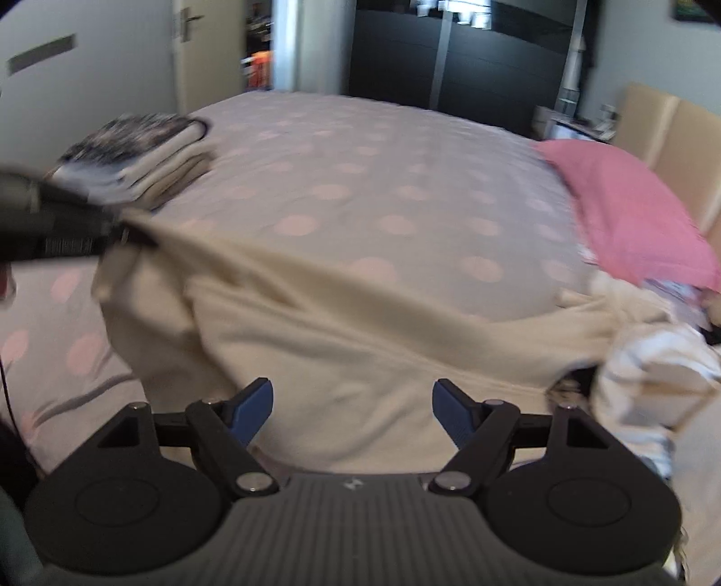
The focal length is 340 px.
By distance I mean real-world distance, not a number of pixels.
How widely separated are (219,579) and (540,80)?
2.691 meters

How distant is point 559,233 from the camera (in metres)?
0.697

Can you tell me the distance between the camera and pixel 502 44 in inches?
65.22

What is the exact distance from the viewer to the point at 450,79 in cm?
196.7

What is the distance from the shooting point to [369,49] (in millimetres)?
1976

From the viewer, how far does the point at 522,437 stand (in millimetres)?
81

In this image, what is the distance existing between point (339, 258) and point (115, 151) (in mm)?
483

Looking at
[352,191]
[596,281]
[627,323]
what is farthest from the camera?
[352,191]

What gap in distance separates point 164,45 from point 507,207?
2291 mm

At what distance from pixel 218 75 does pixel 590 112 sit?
8.996 feet

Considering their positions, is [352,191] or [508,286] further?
[352,191]

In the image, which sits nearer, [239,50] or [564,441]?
[564,441]

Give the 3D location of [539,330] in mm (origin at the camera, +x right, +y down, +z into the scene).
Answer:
(259, 37, 427)

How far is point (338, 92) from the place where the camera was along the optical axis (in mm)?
2245

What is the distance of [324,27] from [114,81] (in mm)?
1538

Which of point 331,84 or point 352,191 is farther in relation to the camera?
point 331,84

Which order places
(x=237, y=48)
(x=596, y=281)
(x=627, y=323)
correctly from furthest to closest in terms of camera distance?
(x=237, y=48) > (x=596, y=281) > (x=627, y=323)

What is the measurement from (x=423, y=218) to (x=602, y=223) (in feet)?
1.590

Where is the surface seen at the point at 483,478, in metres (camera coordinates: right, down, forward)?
(0.026, 0.035, 0.058)

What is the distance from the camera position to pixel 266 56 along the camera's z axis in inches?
123.18

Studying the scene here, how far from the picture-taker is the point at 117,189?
0.519m

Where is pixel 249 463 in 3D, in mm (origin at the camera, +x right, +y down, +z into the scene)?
(-22, 33, 63)

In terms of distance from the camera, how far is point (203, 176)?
72.1 cm
